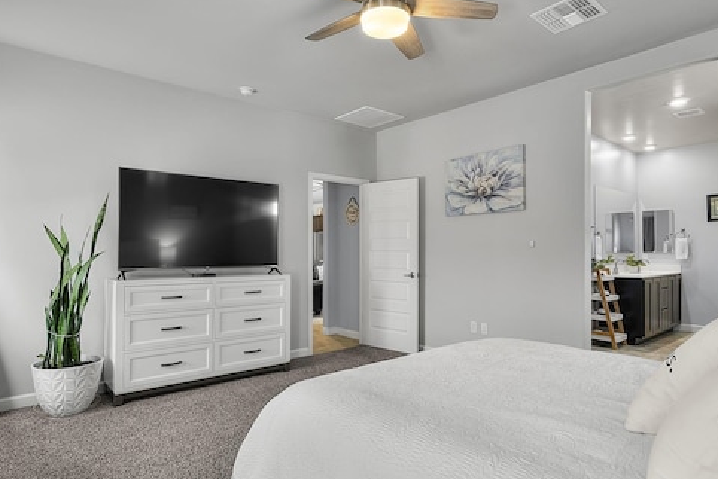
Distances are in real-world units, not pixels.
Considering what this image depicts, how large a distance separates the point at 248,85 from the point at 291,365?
8.80ft

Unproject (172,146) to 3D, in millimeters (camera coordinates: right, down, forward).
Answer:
(-1665, -826, 4049)

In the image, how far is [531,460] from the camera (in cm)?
98

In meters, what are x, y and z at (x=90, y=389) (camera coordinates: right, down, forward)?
(-1.86, 1.04, 3.11)

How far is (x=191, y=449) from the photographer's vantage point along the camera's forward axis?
249 cm

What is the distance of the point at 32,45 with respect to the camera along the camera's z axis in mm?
3299

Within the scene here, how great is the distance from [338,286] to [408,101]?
9.11ft

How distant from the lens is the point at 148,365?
344cm

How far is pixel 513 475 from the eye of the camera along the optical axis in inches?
36.6

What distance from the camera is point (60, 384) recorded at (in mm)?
2967

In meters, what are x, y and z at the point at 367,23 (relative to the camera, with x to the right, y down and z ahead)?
(0.04, -1.12, 2.37)

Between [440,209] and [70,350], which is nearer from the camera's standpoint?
[70,350]

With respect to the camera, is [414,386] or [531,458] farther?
[414,386]

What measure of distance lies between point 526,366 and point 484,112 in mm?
3284

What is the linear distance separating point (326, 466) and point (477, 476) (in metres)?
0.42

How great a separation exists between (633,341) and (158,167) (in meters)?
5.56

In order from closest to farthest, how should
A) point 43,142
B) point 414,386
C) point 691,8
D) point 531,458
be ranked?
point 531,458 < point 414,386 < point 691,8 < point 43,142

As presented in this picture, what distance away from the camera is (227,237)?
13.7 feet

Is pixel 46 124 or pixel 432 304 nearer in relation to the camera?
pixel 46 124

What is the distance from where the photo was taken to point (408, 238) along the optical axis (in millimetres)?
5009

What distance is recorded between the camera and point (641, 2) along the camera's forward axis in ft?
9.02

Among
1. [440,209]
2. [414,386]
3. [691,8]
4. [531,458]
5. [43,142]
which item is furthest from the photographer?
[440,209]

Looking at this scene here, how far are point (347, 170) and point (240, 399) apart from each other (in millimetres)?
2893
